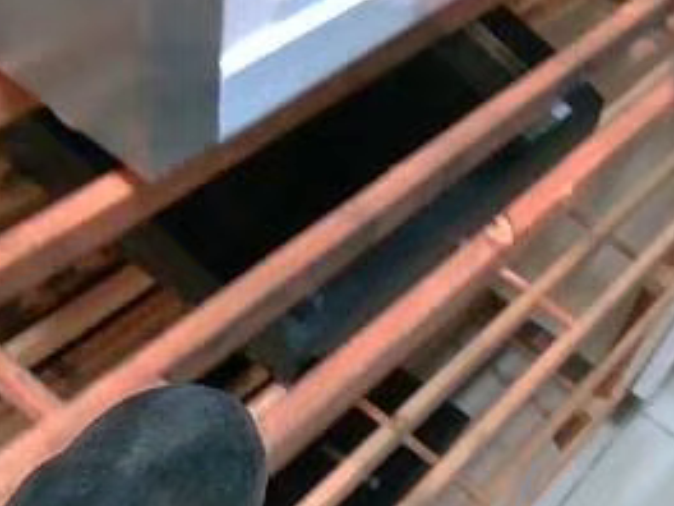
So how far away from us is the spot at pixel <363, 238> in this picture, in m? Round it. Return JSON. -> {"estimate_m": 0.26}
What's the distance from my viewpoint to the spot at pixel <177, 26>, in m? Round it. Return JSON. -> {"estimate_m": 0.22}
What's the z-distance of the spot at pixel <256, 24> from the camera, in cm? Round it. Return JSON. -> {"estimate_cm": 24}
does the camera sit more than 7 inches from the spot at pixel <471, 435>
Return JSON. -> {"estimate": true}
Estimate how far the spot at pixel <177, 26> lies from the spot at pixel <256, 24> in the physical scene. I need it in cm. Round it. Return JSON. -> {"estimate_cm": 2}
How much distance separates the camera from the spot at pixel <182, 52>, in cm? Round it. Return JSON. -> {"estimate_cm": 23}
